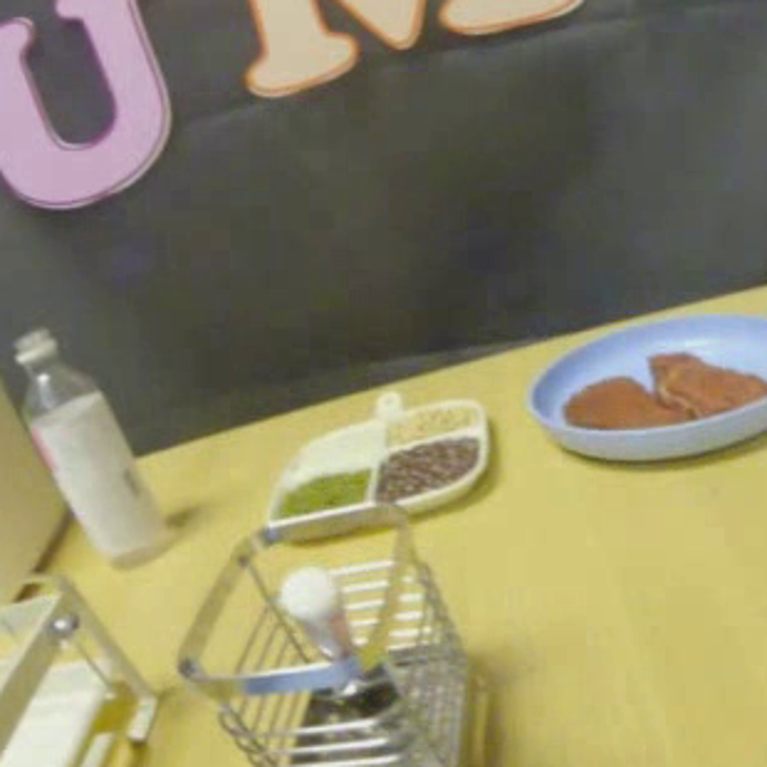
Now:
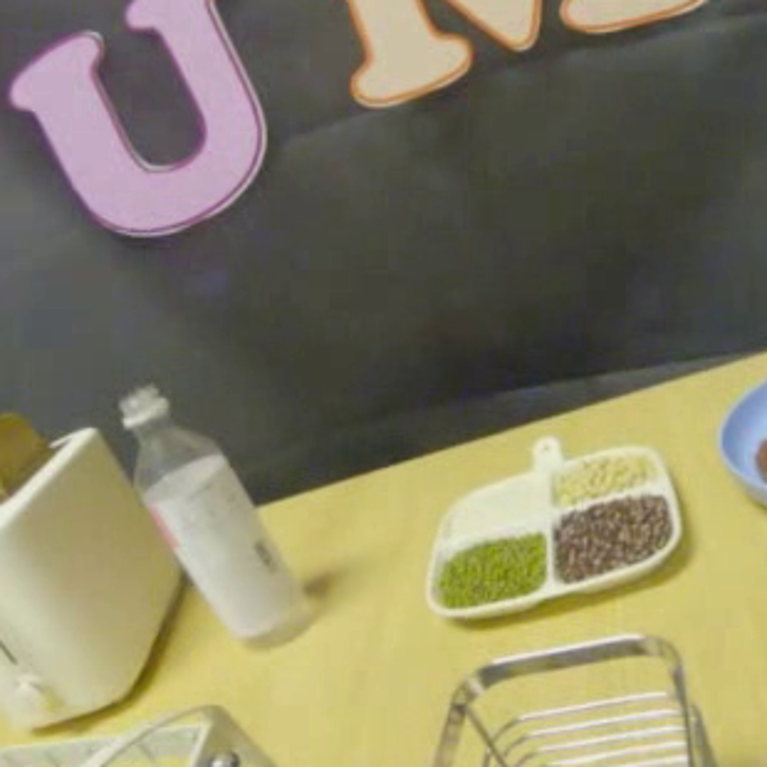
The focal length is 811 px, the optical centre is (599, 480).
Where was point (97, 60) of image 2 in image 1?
[26, 45]
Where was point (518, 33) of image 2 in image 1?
[400, 33]
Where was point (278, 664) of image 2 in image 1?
[138, 580]
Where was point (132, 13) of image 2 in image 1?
[61, 4]
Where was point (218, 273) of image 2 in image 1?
[118, 244]
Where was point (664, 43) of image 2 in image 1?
[534, 44]
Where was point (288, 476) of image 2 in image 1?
[171, 431]
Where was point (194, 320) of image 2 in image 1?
[91, 286]
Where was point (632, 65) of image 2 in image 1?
[503, 64]
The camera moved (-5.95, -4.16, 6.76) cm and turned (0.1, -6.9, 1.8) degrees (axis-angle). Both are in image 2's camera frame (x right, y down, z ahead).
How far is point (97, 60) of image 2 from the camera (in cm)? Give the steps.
Same point in image 1: (26, 45)
Lens distortion: too large to triangulate
Depth by eye ≈ 67.7 cm
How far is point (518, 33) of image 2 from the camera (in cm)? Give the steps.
Same point in image 1: (400, 33)
Lens distortion: too large to triangulate
Depth by eye ≈ 68.4 cm
